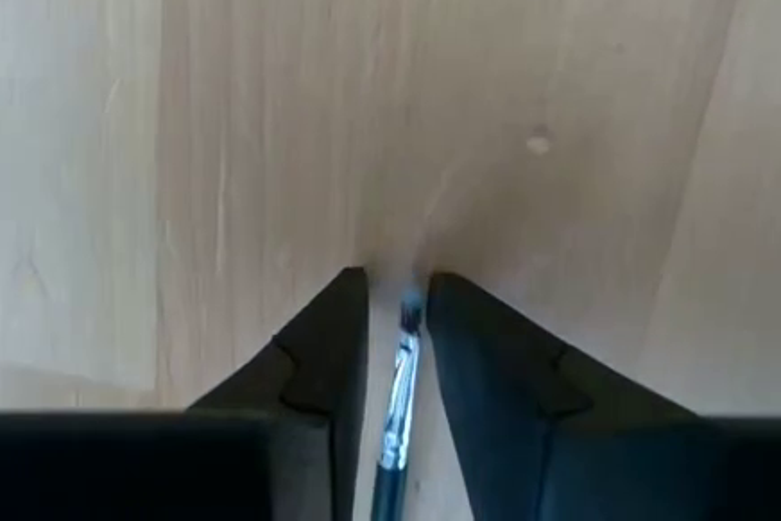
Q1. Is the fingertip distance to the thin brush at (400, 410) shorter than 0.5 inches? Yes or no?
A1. no

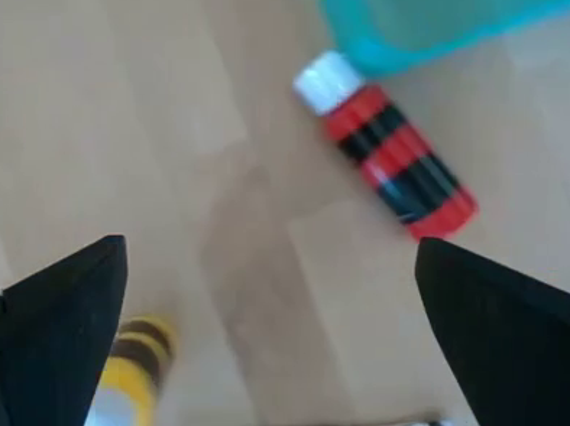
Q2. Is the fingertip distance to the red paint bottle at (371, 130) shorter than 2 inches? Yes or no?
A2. no

